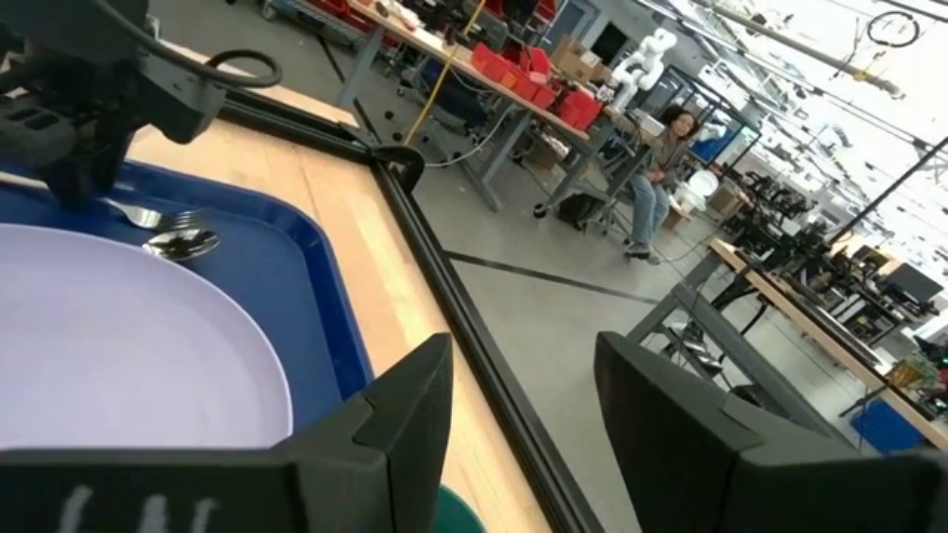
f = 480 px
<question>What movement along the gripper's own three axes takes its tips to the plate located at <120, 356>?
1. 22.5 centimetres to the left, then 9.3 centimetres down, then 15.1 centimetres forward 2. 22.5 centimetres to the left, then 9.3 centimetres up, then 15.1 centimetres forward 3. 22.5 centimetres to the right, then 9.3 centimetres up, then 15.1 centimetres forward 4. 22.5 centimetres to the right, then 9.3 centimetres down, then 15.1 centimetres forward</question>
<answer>1.</answer>
